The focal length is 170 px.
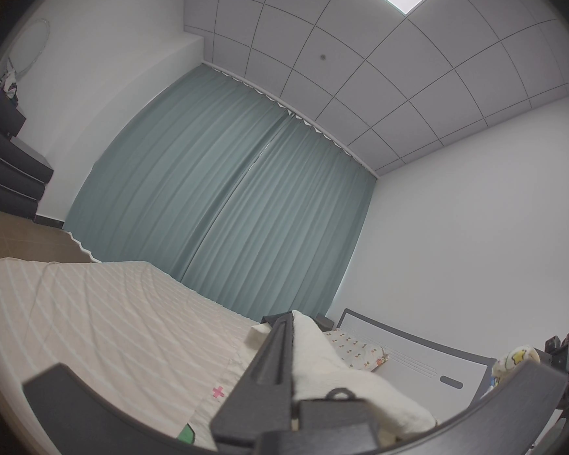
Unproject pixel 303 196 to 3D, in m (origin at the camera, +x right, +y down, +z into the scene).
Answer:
(0.235, -0.379, 2.035)

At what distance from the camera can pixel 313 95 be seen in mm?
1805

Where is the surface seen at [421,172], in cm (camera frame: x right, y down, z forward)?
(165.9, -68.2, 163.5)

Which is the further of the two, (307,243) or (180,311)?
(307,243)

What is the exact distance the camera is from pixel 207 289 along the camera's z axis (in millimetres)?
1548

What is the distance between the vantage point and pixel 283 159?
2.007 meters

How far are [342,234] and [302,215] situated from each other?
1.997ft

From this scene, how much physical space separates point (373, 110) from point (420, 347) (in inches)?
92.21

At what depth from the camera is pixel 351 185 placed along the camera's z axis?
2.310 meters

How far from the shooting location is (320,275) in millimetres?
1982

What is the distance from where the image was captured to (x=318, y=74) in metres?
1.509

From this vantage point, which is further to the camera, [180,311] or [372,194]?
[372,194]

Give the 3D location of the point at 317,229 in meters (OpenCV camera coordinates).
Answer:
(0.400, 0.019, 2.040)

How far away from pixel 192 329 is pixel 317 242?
1598 mm

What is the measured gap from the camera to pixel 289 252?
1.884 m

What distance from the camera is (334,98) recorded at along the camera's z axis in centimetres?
171.0

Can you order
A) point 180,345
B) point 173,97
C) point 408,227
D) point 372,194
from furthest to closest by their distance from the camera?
point 372,194 > point 173,97 > point 408,227 > point 180,345

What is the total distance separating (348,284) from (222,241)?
1517 millimetres

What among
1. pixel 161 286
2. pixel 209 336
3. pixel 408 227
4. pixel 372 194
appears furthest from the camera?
pixel 372 194

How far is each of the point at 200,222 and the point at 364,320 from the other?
184.4 cm

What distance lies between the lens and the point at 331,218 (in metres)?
2.132

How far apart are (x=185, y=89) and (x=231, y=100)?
26.56 inches

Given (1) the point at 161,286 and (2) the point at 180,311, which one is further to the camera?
(1) the point at 161,286
